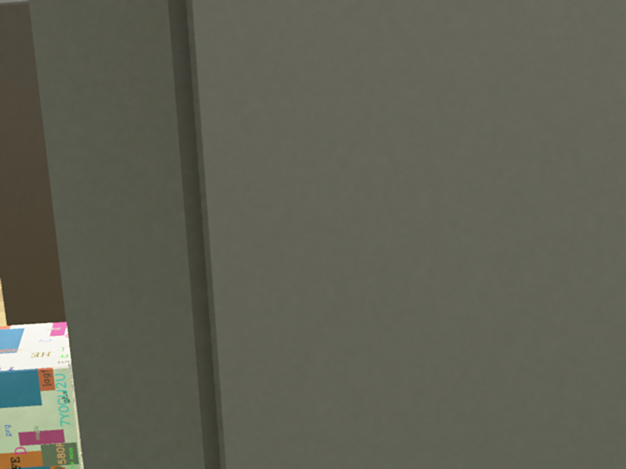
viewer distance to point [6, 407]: 75.6 centimetres.
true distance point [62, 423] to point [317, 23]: 55.5 centimetres.
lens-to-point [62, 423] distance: 76.3 centimetres.
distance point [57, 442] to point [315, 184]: 54.5 centimetres.
